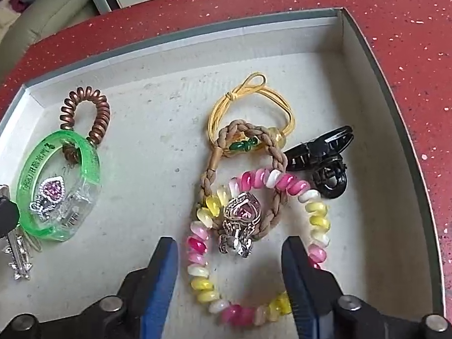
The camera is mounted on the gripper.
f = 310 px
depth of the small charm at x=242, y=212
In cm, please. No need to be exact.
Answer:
14 centimetres from the camera.
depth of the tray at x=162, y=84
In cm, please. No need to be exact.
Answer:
That's 23 centimetres.
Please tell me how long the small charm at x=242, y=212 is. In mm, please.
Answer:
I'd guess 28 millimetres.
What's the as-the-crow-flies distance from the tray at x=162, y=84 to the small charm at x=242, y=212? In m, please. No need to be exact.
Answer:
Close to 0.13 metres.
